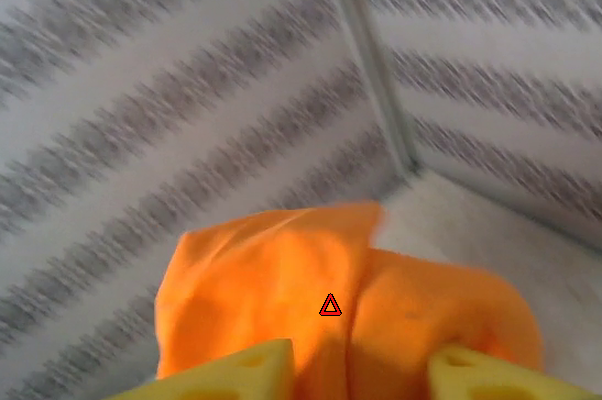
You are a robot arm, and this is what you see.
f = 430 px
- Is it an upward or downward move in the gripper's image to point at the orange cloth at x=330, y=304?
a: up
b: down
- a
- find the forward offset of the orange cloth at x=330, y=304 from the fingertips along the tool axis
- 0.5 centimeters.
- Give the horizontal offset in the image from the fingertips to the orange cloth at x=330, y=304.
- 0.5 centimeters left.
